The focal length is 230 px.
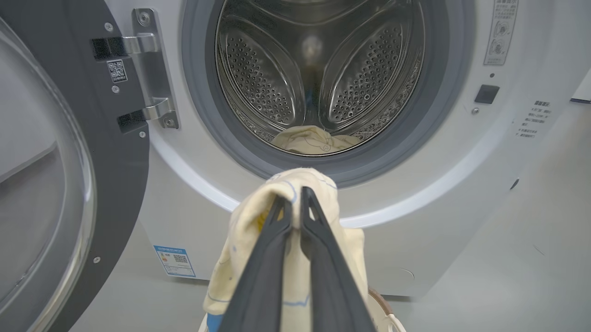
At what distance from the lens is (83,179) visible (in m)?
0.199

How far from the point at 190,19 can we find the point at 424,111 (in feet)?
0.959

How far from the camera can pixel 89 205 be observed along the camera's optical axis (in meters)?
0.210

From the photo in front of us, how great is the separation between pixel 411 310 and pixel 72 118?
0.640m

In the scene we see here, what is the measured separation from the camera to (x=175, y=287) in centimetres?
49.6

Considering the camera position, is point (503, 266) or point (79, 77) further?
point (503, 266)

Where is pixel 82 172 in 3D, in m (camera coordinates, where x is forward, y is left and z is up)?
(0.197, 0.194, -0.011)

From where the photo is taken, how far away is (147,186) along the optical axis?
0.327 metres

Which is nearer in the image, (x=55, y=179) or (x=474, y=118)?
(x=55, y=179)

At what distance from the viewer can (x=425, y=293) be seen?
50.2 centimetres

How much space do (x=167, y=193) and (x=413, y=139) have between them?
1.180ft

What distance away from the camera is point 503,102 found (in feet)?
0.886

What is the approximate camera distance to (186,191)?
0.329 m

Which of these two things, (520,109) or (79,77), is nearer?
(79,77)

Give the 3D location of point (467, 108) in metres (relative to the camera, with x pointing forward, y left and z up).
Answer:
(0.280, -0.215, 0.065)

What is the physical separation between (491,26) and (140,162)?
0.418 m

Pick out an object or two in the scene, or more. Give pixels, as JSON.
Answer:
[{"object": "steel drum", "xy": [318, 78]}, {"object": "garment", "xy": [237, 258]}]

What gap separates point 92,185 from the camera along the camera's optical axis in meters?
0.209
